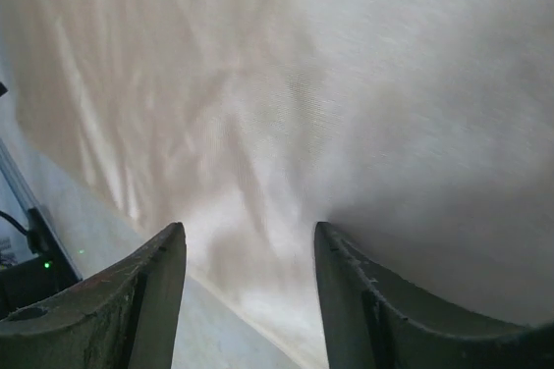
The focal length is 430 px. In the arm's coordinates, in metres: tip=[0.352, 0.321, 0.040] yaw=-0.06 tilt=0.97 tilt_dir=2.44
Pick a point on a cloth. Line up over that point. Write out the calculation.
Cloth: pixel (407, 86)
Spot straight below the gripper: (297, 212)
Offset right in the picture ≈ 0.041 m
Offset up in the picture ≈ 0.053 m
Picture right, in the arm's axes = (cos(yaw), sin(yaw)) = (cos(-0.06), sin(-0.06)) = (0.998, -0.060)
Picture up, in the arm's axes = (-sin(yaw), cos(yaw)) = (0.060, 0.998)
Move = offset right · picture right + offset up · picture up = 0.041 · (0.998, -0.060) + 0.053 · (0.060, 0.998) = (0.044, 0.050) m
Target = tip + move = (0.352, 0.321) + (0.044, 0.050) = (0.396, 0.371) m
Distance to move = √(0.044² + 0.050²) = 0.067 m
Lined up to begin with (within 0.02 m)? 0.067 ≥ 0.02, so no
